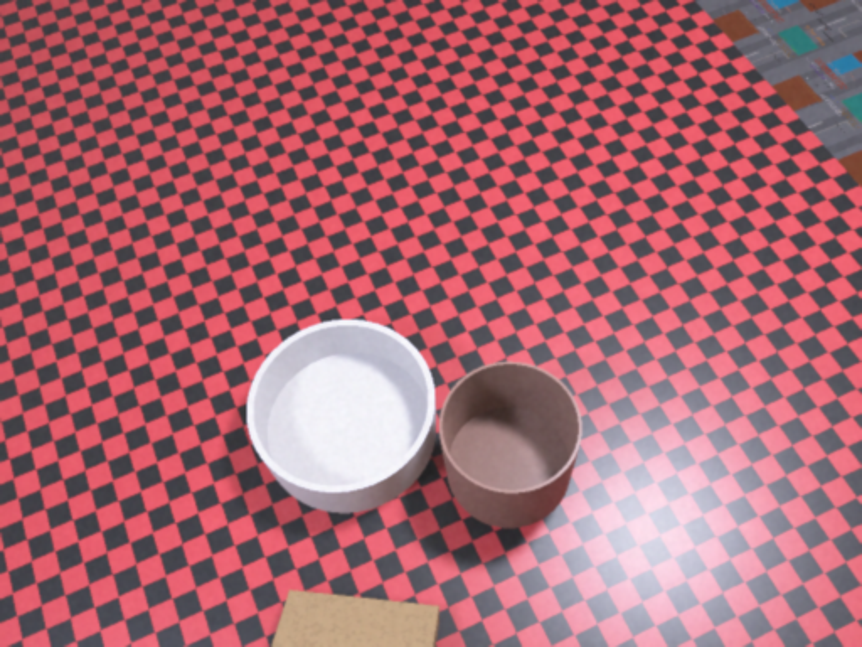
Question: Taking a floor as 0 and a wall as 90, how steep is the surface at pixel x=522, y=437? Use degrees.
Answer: 0

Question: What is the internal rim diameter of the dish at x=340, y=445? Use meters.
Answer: 0.107

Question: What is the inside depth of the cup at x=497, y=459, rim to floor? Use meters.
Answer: 0.058

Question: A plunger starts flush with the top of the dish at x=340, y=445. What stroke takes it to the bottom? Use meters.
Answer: 0.036

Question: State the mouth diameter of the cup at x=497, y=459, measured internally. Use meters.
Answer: 0.076

